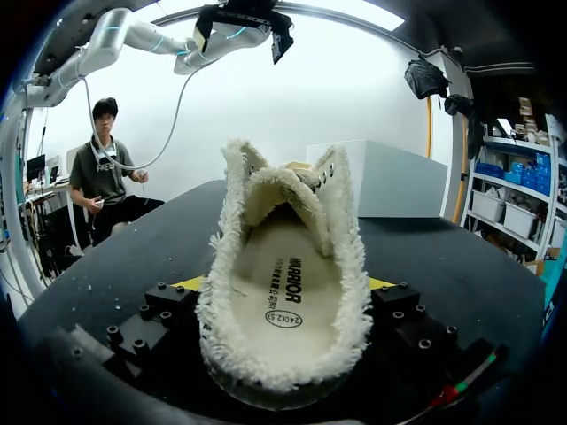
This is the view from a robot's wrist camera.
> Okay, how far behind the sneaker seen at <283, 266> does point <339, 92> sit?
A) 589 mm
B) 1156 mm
B
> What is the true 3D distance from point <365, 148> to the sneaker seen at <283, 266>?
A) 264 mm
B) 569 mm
A
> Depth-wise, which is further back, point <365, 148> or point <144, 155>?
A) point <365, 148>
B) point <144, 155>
B
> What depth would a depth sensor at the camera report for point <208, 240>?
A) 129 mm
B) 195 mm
B
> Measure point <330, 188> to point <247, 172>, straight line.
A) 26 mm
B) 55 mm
B
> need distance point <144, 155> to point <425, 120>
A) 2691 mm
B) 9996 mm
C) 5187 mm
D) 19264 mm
A
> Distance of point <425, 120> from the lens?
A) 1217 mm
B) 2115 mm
A
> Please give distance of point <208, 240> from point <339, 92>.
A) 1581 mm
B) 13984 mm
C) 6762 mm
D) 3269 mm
A
